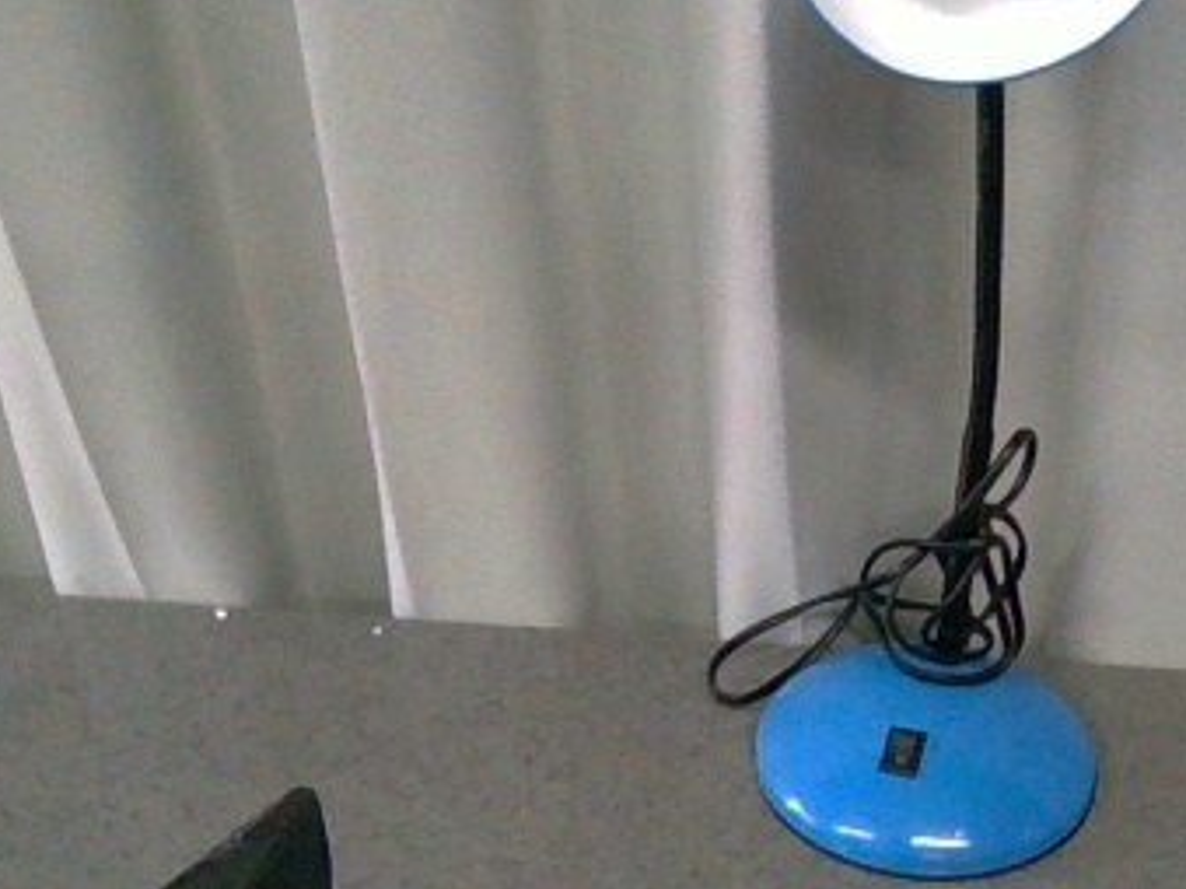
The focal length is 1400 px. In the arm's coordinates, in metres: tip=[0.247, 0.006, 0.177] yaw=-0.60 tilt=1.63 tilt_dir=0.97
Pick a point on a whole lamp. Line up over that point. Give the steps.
Whole lamp: at (928, 750)
Spot straight below the gripper: below the image
Offset right in the image ≈ 0.051 m
Offset up in the image ≈ 0.363 m
Image right, in the arm's axes = (cos(yaw), sin(yaw)) = (cos(-0.60), sin(-0.60)) = (0.825, -0.565)
Image up, in the arm's axes = (-sin(yaw), cos(yaw)) = (0.565, 0.825)
Move = offset right · image right + offset up · image up = 0.051 · (0.825, -0.565) + 0.363 · (0.565, 0.825) = (0.247, 0.271) m
Goal = tip + move = (0.247, 0.006) + (0.247, 0.271) = (0.494, 0.277) m
Distance to move = √(0.247² + 0.271²) = 0.367 m
Lined up to begin with (within 0.02 m)? 0.367 ≥ 0.02, so no
